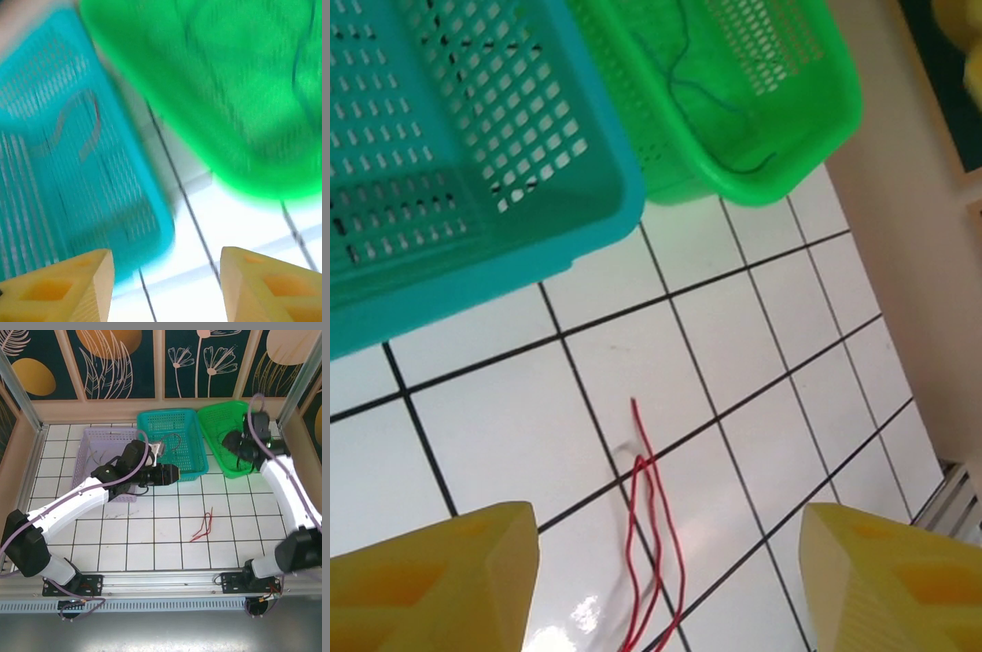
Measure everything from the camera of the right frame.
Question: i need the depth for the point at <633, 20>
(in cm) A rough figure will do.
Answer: About 45 centimetres

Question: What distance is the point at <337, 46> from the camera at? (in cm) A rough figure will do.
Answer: About 30 centimetres

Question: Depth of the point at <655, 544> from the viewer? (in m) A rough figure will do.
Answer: About 0.35 metres

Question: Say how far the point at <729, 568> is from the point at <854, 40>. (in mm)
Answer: About 560 millimetres

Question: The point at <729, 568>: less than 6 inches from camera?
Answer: No

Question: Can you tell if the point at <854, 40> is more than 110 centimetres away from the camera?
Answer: No

